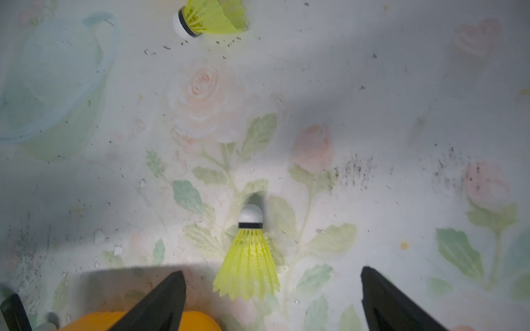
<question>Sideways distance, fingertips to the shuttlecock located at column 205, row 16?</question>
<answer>6.6 centimetres to the left or so.</answer>
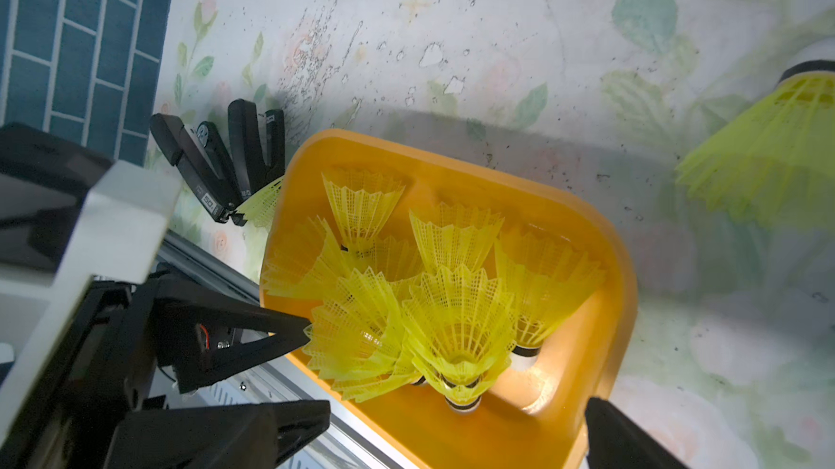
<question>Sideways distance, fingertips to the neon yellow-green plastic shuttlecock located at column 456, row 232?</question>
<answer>2.1 centimetres to the right or so.</answer>
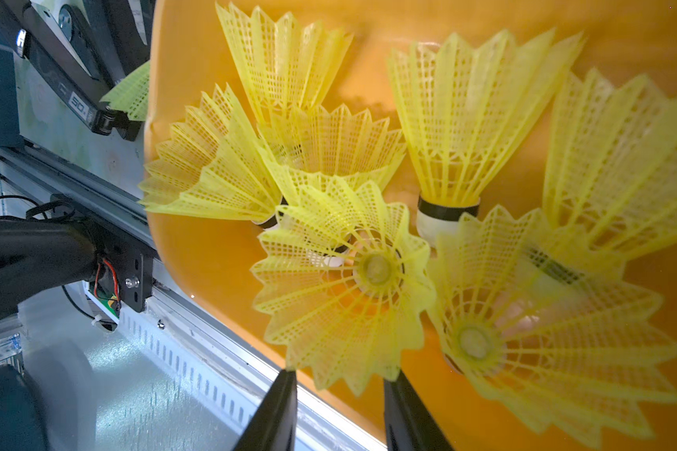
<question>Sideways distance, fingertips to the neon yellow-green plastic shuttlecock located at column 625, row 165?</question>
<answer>8.8 centimetres to the right or so.</answer>
